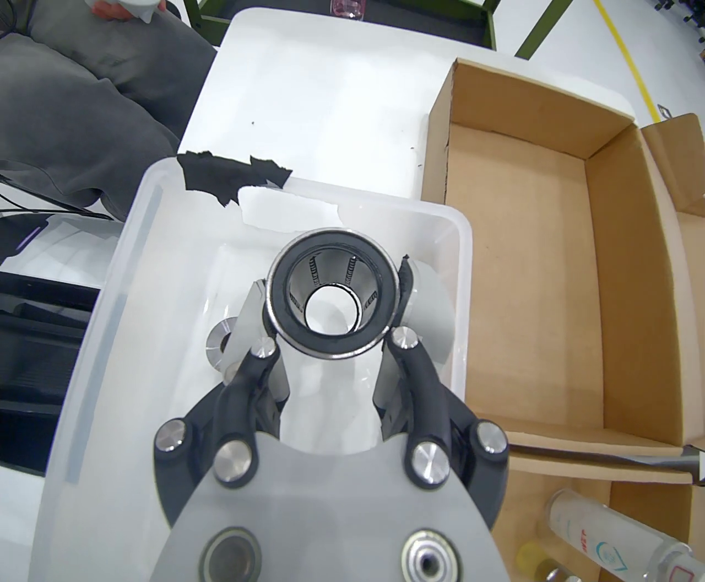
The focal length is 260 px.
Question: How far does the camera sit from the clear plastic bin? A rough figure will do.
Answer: 0.21 m

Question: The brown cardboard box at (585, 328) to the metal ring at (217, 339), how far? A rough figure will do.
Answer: 0.33 m

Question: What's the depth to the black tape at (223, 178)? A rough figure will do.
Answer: 0.16 m

